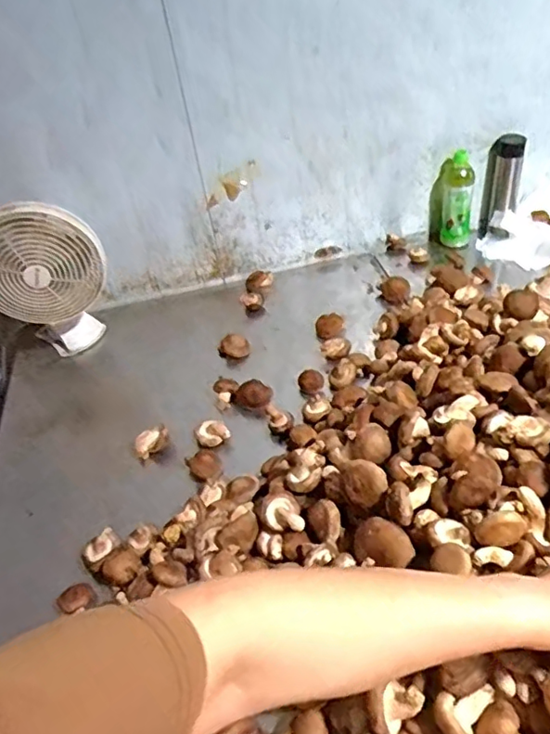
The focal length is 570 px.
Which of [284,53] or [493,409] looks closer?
[493,409]

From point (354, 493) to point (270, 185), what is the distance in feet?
2.26

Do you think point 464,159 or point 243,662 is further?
point 464,159

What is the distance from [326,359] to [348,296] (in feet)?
0.59

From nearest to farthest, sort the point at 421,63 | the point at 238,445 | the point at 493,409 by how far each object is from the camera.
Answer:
the point at 493,409
the point at 238,445
the point at 421,63

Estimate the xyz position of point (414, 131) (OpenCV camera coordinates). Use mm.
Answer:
(269, -455, 1081)

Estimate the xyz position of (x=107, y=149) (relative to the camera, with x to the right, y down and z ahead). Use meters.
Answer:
(-0.316, -0.411, 1.094)

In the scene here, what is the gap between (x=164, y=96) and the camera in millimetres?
1001

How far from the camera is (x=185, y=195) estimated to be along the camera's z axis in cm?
112.5

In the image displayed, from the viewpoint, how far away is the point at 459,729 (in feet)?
1.60

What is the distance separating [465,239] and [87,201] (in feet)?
2.52

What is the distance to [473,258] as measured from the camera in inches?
46.81

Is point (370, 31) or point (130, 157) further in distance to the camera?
point (130, 157)

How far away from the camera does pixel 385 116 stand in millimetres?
1055

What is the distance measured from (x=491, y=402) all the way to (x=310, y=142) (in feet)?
2.02

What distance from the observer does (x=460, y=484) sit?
0.60 m

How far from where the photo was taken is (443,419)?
690mm

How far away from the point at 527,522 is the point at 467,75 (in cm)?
85.5

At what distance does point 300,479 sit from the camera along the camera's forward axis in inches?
27.97

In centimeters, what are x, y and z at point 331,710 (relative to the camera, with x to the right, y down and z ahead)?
(5.7, 33.9, 56.5)

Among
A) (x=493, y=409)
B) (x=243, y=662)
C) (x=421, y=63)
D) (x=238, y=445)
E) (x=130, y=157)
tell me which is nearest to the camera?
(x=243, y=662)

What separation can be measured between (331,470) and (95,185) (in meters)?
0.74

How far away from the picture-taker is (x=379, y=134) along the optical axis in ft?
3.51
